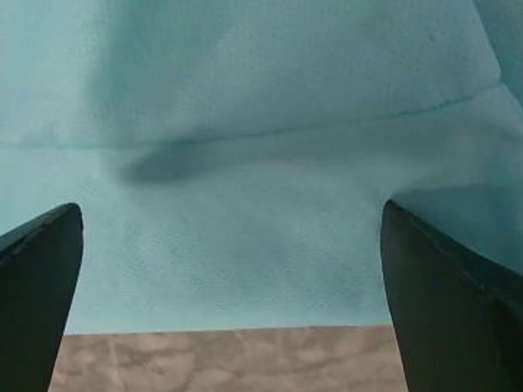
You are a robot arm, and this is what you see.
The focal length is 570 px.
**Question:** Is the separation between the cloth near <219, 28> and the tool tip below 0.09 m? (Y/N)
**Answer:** Y.

